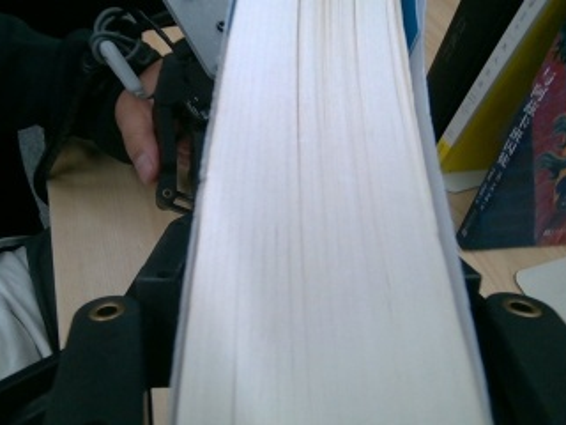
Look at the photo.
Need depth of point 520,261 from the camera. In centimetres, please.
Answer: around 33.6 centimetres
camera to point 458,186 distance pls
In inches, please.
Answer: around 14.7 inches
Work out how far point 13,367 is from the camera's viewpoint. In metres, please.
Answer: around 0.259 metres
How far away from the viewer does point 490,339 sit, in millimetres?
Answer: around 70 millimetres
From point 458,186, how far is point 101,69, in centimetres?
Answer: around 32.1 centimetres
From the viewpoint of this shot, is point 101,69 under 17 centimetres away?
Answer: no
